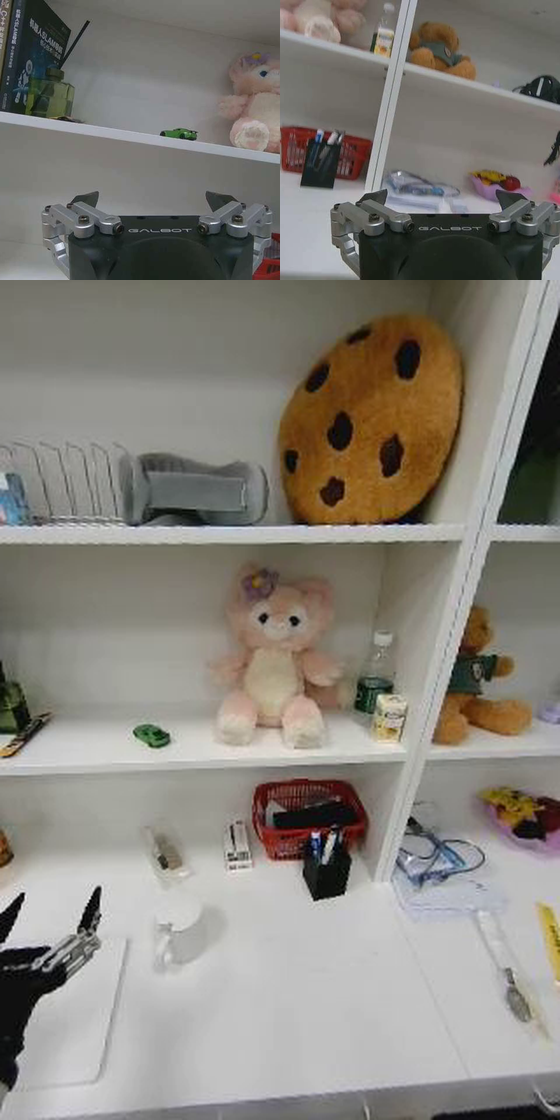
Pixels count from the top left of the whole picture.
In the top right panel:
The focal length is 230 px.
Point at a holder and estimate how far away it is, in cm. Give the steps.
Position in the image: (320, 163)
Endpoints: (317, 186), (324, 143)
Span in pixels = sqrt((324 - 317)^2 + (186 - 143)^2) = 44 px
True span ≈ 10.4 cm
Depth = focal length * true span / span in pixels = 230 * 10.4 / 44 = 54.4 cm
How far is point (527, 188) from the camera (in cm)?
82.1
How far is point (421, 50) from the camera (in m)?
0.61
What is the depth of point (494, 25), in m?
0.87
